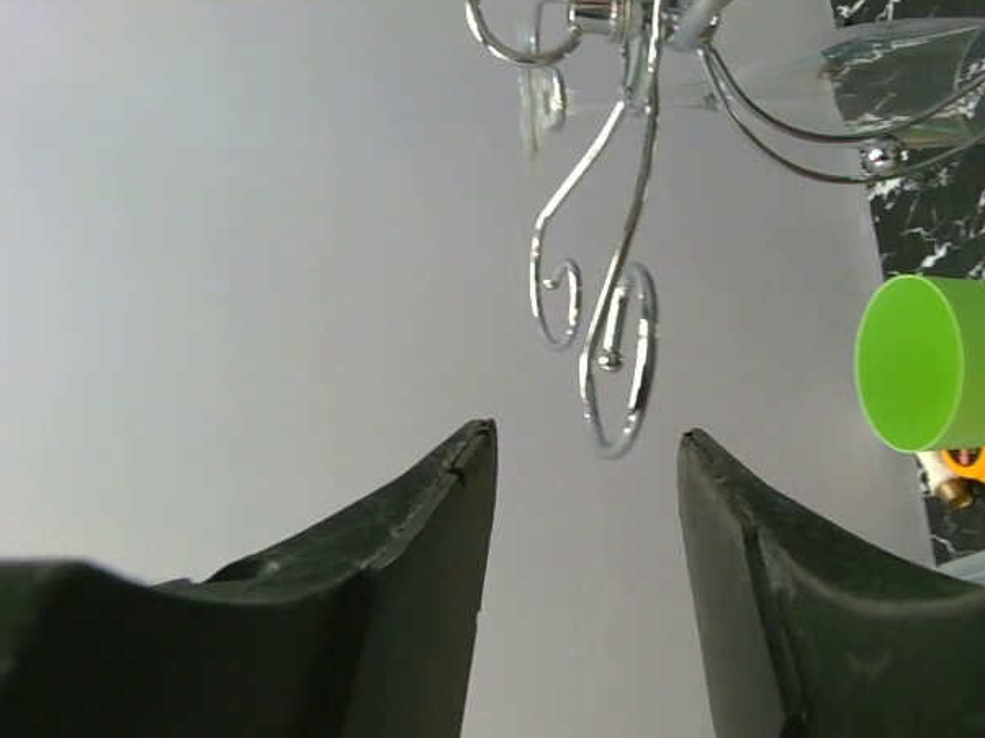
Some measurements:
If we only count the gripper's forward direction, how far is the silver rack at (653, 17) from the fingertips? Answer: About 101 mm.
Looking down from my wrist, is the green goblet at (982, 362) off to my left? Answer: nope
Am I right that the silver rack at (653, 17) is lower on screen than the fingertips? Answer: Nope.
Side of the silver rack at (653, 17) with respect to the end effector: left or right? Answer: Hmm, right.
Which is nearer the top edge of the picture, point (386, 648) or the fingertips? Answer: The fingertips are nearer the top of the picture than point (386, 648).
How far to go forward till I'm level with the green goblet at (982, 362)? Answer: 104 mm.
